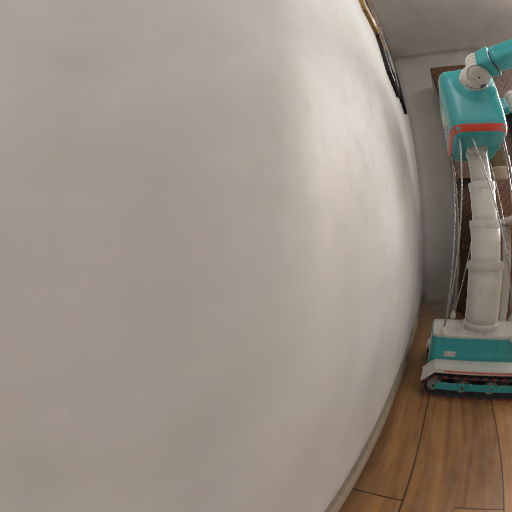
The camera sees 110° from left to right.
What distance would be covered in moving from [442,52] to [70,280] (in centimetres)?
351.3

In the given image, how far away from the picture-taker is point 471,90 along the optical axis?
60.9 centimetres

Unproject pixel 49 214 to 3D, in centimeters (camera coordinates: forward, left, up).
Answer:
(7.3, 7.2, 1.4)

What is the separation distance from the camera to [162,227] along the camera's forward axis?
112 mm

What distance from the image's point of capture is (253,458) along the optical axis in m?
0.163

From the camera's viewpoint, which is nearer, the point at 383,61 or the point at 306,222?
the point at 306,222

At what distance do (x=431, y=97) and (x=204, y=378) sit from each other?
10.282 ft

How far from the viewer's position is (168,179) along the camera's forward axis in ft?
0.374

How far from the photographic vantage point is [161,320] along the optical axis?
0.111 metres

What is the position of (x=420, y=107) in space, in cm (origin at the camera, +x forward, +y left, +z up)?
(209.5, -170.4, 153.9)

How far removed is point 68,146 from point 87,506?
0.157 metres

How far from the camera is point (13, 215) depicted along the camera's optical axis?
0.203ft

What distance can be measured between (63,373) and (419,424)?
0.995m

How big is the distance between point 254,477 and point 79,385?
0.556ft

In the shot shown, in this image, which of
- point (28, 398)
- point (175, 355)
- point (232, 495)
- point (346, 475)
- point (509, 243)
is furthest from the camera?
point (509, 243)

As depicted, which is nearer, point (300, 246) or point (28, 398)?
point (28, 398)

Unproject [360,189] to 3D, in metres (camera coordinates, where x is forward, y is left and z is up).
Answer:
(0.361, -0.153, 0.097)

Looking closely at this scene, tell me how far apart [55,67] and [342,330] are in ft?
1.107

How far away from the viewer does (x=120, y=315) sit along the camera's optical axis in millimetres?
96

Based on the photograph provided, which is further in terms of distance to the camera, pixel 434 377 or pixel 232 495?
pixel 434 377

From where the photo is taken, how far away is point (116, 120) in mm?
91

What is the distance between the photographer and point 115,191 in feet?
0.307

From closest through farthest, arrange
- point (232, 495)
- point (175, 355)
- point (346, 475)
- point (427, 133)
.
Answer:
point (175, 355), point (232, 495), point (346, 475), point (427, 133)
